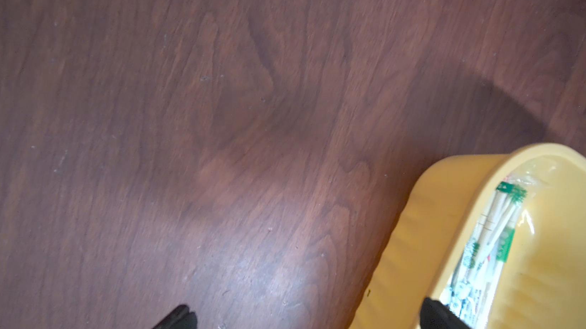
The forward distance from the fingertips along the gripper's axis to the yellow tray located at (573, 275) is 7 cm.
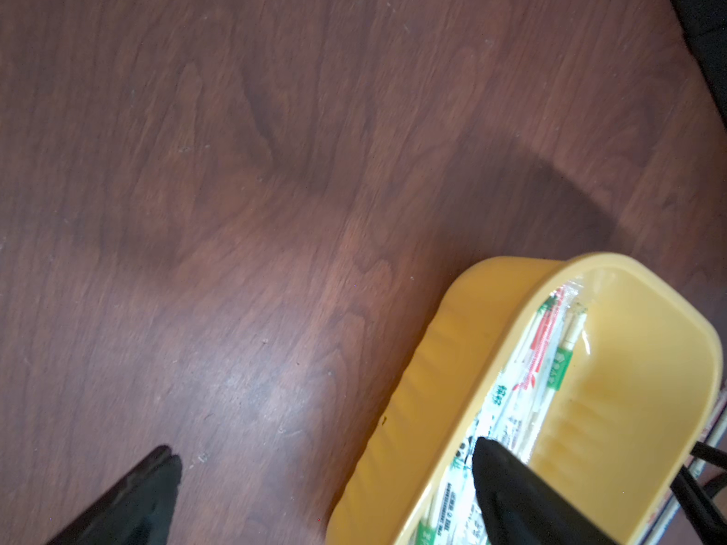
The forward distance from the fingertips along the gripper's axis to the yellow tray located at (634, 401) is 8 cm.
